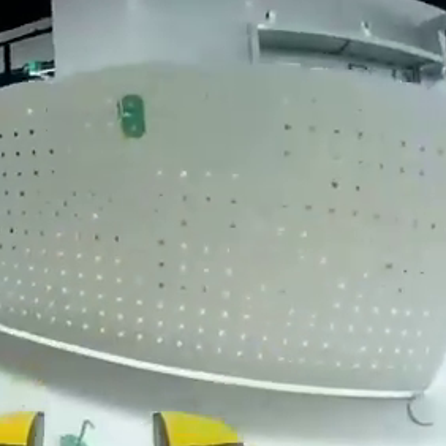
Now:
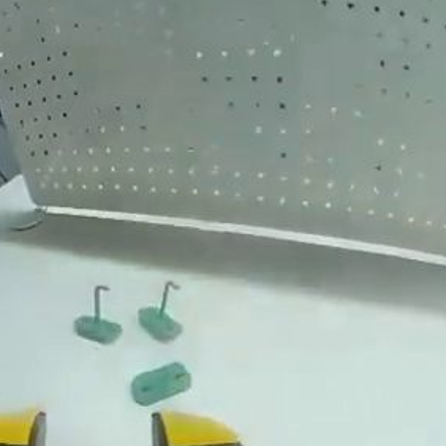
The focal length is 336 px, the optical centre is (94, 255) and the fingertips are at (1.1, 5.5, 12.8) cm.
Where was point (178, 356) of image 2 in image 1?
out of view
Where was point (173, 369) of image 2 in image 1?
out of view
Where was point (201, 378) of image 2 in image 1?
out of view
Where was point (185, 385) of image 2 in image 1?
out of view
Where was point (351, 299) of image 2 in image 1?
[267, 436]
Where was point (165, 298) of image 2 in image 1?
[83, 431]
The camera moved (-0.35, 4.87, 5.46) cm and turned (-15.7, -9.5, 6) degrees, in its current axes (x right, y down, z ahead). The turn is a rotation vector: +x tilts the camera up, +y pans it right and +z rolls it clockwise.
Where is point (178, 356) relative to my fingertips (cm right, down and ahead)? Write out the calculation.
Same point in image 1: out of view, so can't triangulate
Estimated depth ≈ 25.7 cm
Right of the camera ≈ 6.8 cm
Down from the camera ≈ 8.1 cm
Offset = (right, down, depth) - fingertips = (6.8, 8.1, 25.7) - (1.1, 5.5, 12.8) = (5.7, 2.6, 12.9) cm
Between the fingers? no
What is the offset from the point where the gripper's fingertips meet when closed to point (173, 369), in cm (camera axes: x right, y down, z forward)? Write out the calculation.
Same point in image 1: out of view, so can't triangulate
Estimated depth ≈ 24.0 cm
Right of the camera ≈ 6.0 cm
Down from the camera ≈ 8.6 cm
Offset = (right, down, depth) - fingertips = (6.0, 8.6, 24.0) - (1.1, 5.5, 12.8) = (4.9, 3.1, 11.2) cm
Between the fingers? no
